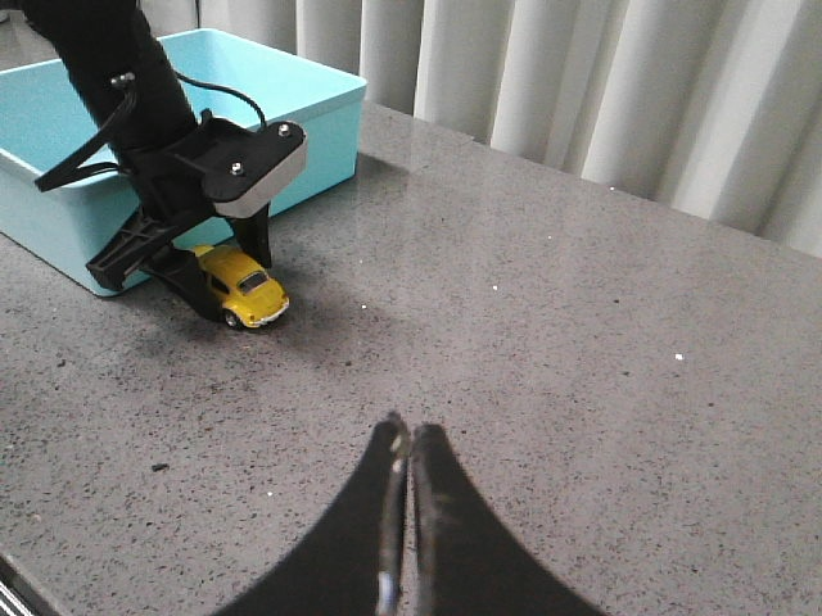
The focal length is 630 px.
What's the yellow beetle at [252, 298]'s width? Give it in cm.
Around 4 centimetres, I'd say.
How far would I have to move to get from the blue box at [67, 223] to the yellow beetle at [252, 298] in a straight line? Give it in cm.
Roughly 13 centimetres.
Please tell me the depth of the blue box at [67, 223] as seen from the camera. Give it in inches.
Its depth is about 17 inches.
